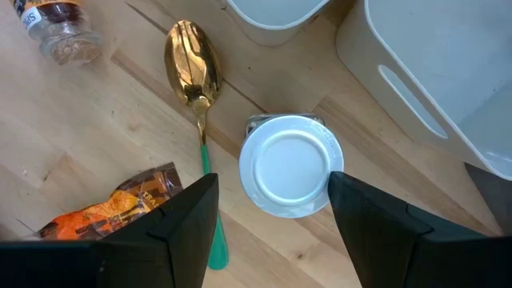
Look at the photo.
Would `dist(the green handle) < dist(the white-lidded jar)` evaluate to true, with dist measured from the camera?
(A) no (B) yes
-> A
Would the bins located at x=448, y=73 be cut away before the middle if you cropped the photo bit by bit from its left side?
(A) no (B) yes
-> A
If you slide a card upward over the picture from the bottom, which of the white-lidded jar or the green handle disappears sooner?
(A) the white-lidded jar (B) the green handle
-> B
